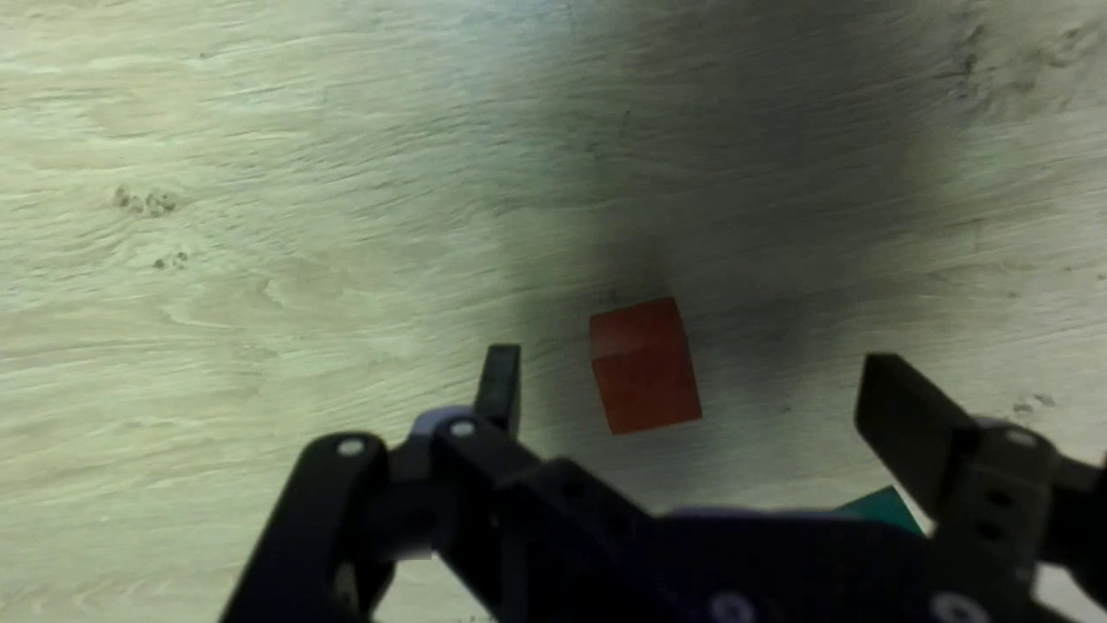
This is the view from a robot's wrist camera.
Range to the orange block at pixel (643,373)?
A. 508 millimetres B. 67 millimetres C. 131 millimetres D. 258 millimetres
D

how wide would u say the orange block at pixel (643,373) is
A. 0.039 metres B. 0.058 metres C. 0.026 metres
A

